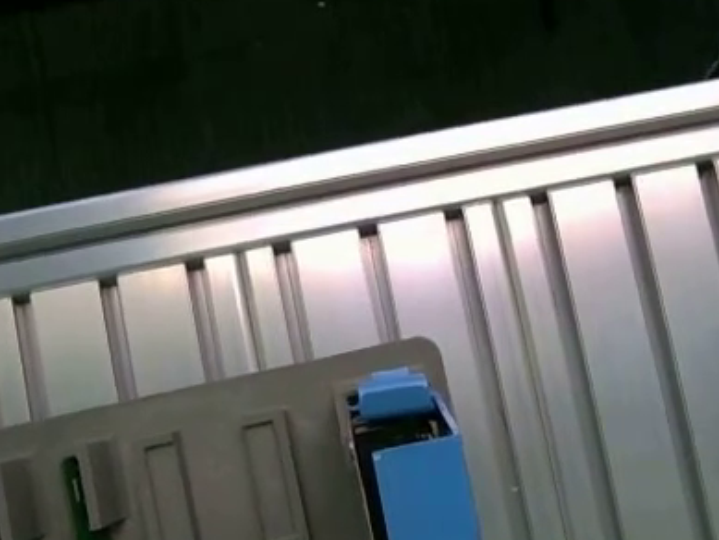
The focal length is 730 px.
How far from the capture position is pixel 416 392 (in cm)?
16.1

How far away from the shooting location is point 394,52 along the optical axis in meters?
1.196

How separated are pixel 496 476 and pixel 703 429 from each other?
0.315ft

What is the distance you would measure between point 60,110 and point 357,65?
0.470 metres

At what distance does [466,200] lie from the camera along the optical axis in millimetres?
335

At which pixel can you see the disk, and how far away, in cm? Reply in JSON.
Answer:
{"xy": [418, 485], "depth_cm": 16.1}

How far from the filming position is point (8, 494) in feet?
0.959

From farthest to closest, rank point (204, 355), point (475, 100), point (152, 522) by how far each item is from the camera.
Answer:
point (475, 100), point (204, 355), point (152, 522)

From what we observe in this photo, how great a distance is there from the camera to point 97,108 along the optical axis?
1.186 m

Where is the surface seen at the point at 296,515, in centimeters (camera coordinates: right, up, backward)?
(-2.6, -10.1, -29.6)

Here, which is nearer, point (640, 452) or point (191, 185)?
point (640, 452)

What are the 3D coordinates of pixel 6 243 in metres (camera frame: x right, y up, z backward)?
(-0.158, 0.011, -0.337)

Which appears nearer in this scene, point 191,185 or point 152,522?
point 152,522

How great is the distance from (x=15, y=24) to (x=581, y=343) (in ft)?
3.854

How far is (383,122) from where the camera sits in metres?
1.174

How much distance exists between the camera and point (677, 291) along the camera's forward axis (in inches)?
12.80

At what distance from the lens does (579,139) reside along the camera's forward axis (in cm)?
33.8

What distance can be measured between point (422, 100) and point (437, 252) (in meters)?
0.889
